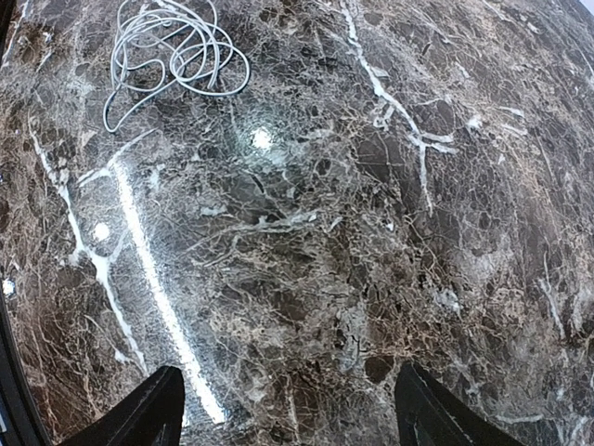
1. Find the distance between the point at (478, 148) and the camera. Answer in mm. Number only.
181
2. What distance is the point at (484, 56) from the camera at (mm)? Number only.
198
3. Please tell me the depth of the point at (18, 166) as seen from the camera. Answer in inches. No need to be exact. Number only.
8
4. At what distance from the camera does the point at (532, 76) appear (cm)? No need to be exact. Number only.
19
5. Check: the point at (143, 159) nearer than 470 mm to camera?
yes
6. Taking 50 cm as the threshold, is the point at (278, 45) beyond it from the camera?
no
